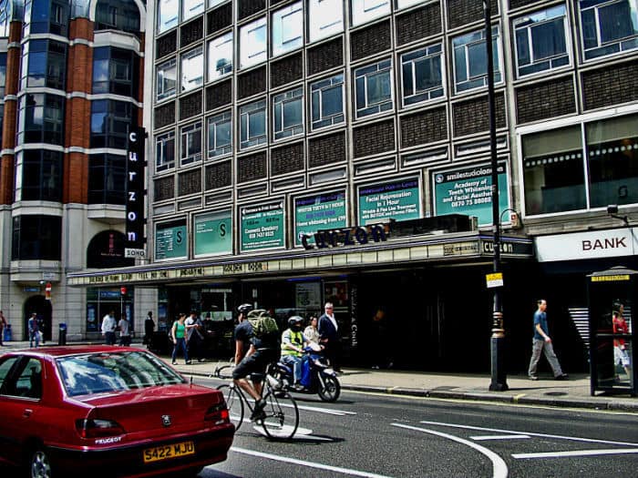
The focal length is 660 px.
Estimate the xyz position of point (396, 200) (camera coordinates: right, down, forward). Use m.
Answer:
(2.21, -1.10, 18.89)

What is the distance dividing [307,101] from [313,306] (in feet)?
22.1

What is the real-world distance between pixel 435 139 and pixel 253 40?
9.46m

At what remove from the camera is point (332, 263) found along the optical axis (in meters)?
17.2

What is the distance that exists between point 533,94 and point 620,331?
7039 mm

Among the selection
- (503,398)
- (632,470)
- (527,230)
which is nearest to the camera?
(632,470)

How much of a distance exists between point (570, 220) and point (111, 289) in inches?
1285

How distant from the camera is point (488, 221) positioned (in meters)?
16.8

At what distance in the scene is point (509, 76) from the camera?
55.1 ft

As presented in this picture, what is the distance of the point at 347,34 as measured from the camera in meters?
20.8

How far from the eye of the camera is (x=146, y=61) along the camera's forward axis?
28.6m

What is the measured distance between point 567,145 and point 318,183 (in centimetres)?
795

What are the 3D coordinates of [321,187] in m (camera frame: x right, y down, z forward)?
(0.07, -1.65, 20.86)

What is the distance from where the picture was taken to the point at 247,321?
29.1ft

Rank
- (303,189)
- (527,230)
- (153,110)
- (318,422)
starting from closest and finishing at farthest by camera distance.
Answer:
(318,422) → (527,230) → (303,189) → (153,110)

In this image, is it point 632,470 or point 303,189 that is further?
point 303,189

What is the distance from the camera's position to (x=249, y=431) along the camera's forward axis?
909cm

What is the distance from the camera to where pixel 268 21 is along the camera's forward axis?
2358 centimetres

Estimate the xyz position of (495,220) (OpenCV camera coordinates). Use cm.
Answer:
(356, -37, 1328)

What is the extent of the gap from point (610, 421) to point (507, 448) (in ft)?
9.43

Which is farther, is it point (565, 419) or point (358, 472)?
point (565, 419)

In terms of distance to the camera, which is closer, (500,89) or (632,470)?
(632,470)

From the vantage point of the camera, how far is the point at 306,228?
70.0 ft
